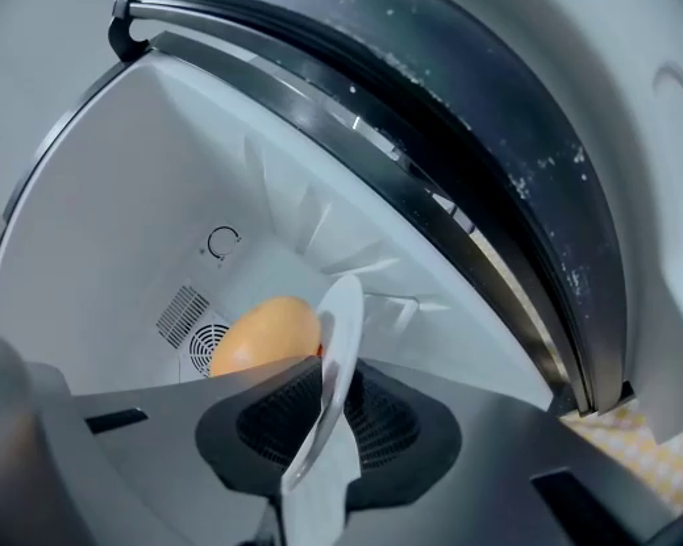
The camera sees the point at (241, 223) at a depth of 256 millimeters.
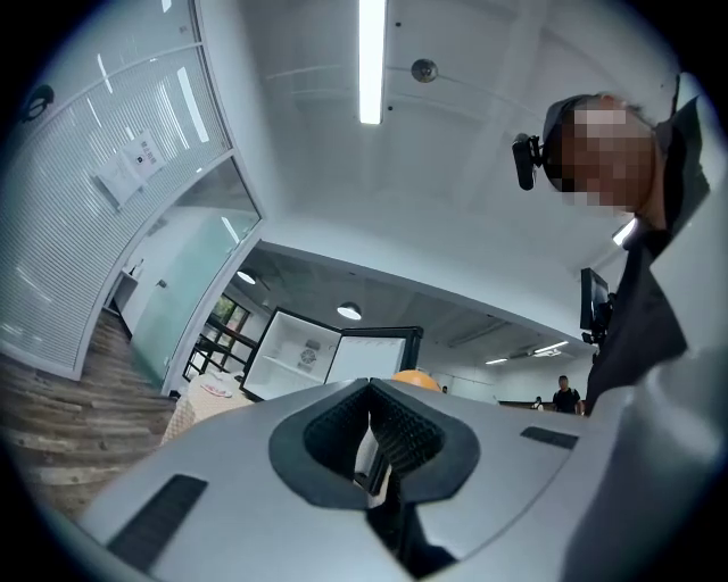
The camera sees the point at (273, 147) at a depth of 1606 millimeters.
